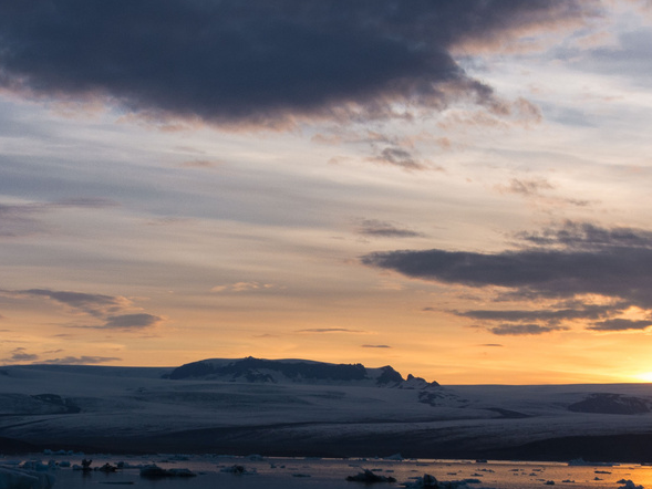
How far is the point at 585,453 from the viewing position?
74.3 metres

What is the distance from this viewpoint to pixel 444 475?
56.0 m

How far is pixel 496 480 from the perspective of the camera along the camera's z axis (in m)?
52.5

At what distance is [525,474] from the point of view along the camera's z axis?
191 ft

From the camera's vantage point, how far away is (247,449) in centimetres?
7962

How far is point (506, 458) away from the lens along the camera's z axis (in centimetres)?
7470
